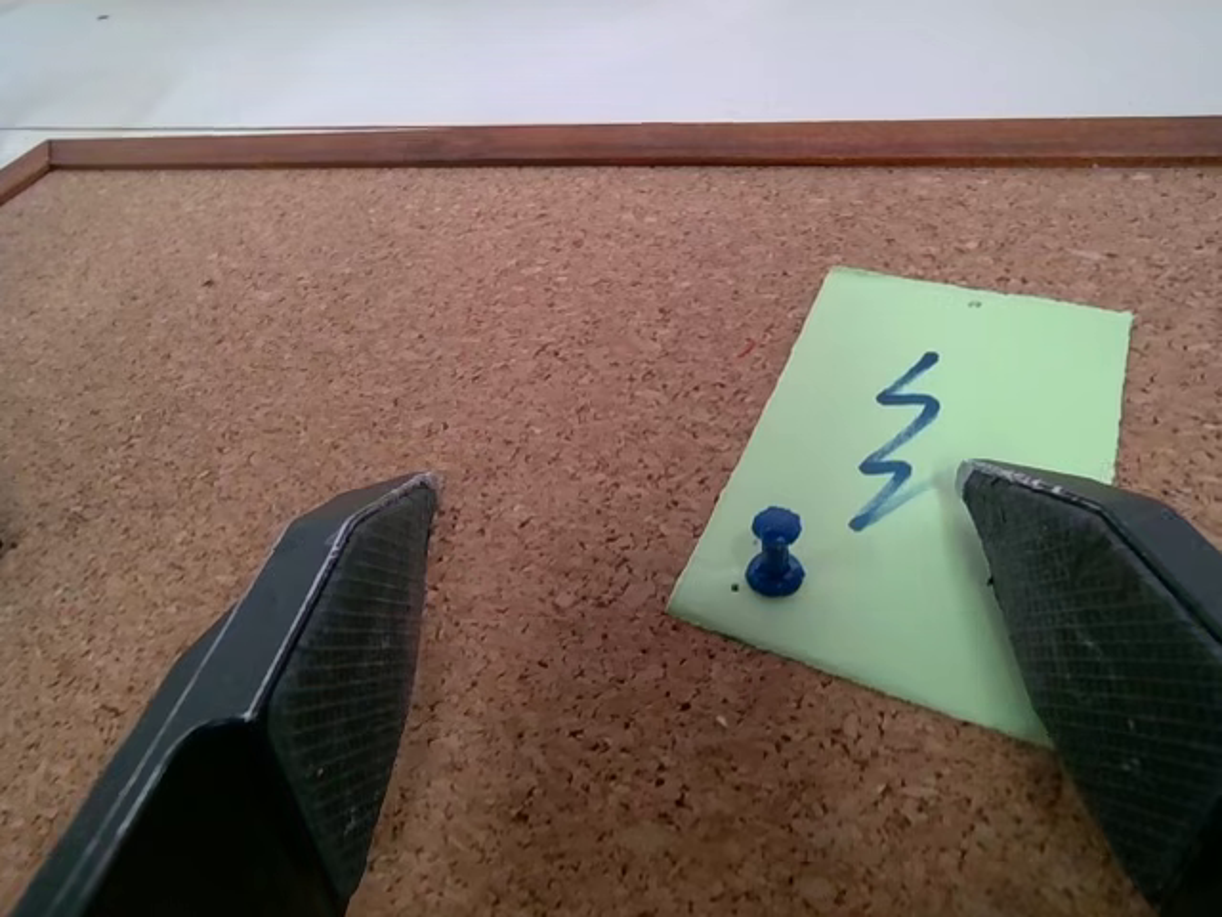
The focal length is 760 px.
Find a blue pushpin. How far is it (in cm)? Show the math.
Location: (772, 551)
Opposite edges: (771, 597), (784, 508)
Apparent span = √((784 − 771)² + (597 − 508)²) = 90 px
Actual span ≈ 1.3 cm
Depth = focal length × actual span ÷ apparent span = 760 × 1.3 ÷ 90 = 11.0 cm
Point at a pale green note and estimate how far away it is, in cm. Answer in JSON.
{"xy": [917, 518], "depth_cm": 10.9}
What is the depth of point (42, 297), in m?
0.20
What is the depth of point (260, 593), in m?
0.07
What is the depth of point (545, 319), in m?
0.15
